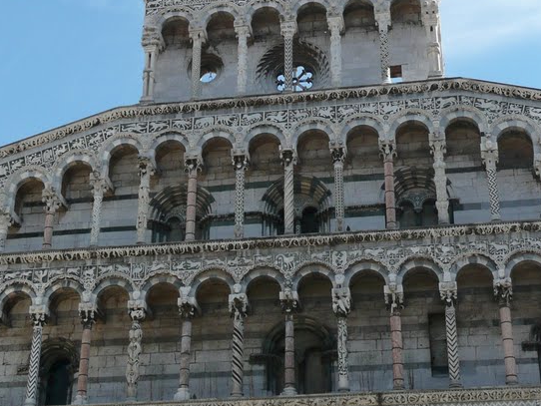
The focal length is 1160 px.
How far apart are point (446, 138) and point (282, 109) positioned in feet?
11.6

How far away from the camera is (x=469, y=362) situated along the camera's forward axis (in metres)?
22.8

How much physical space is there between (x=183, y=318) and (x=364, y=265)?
3.79 metres

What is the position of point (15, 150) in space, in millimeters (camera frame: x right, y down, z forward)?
(-5704, -1179, 25855)

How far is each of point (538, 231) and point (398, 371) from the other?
3868 mm

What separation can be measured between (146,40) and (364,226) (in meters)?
7.14

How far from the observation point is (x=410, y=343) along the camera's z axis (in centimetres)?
2321

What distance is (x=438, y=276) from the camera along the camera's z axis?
895 inches

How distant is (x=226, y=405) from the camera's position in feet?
73.5

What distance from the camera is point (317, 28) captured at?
2724cm

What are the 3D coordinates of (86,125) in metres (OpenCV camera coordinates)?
(-4.11, -1.73, 25.83)

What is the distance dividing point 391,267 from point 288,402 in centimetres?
330

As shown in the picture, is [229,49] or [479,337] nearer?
[479,337]

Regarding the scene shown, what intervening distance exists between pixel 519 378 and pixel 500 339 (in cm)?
84

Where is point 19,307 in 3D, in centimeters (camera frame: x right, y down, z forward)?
(-537, 224, 2491)

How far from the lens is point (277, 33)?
2733 centimetres

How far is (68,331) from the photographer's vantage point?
2475cm

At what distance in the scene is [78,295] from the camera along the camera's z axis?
80.2 feet

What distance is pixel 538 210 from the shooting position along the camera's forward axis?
78.2ft
